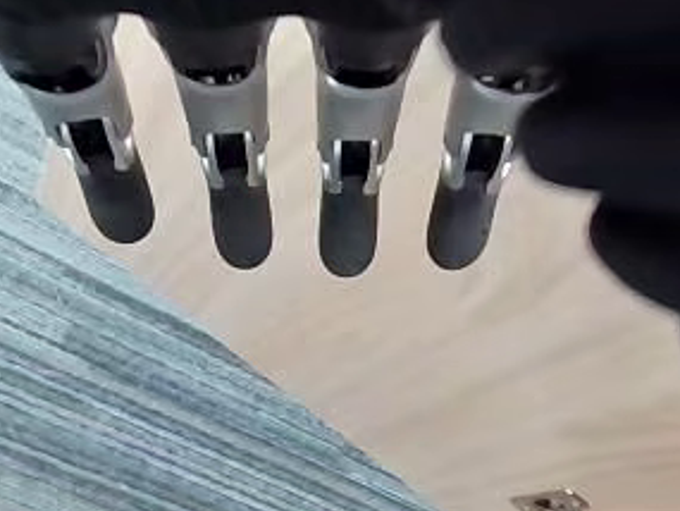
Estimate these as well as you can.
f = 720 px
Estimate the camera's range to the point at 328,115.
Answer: 5.8 in
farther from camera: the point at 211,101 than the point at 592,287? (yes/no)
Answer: no
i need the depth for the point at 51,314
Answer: 21.8 in
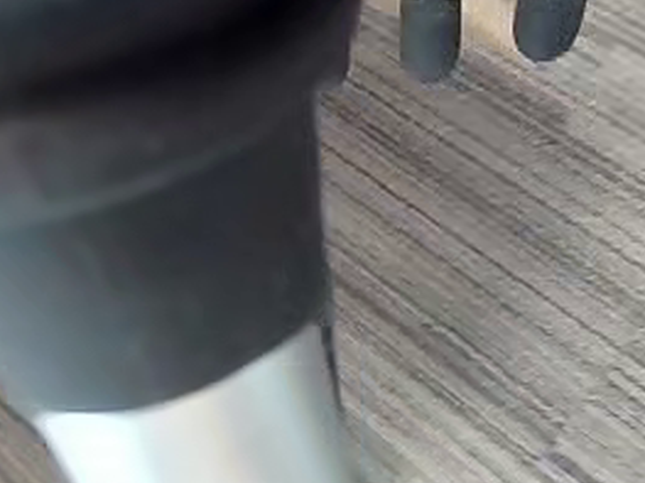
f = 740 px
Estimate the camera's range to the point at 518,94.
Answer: 22.6 in
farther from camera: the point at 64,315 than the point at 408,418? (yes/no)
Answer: no
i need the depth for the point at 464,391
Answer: 23.8 in
